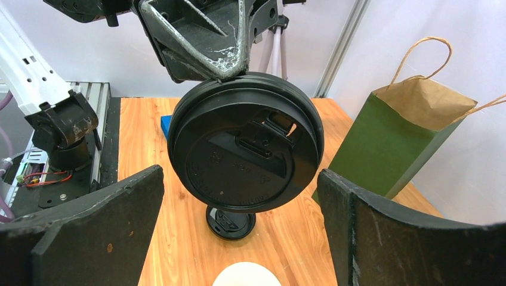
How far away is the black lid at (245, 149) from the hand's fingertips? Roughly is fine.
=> About 1 inch.
